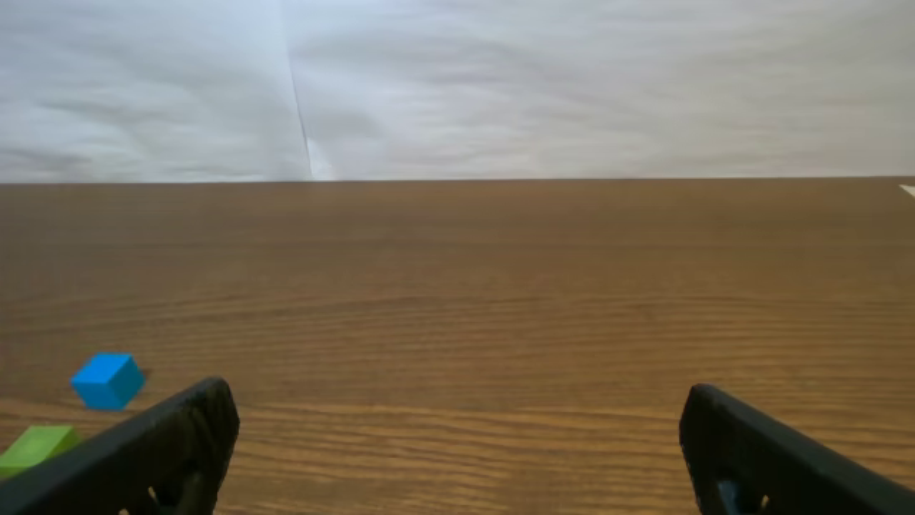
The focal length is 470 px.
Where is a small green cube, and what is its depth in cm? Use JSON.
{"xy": [46, 441], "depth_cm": 26.5}
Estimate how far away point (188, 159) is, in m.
0.645
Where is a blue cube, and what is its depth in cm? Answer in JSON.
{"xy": [106, 381], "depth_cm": 30.8}
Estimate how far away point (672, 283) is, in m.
0.422
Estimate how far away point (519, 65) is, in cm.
55.4
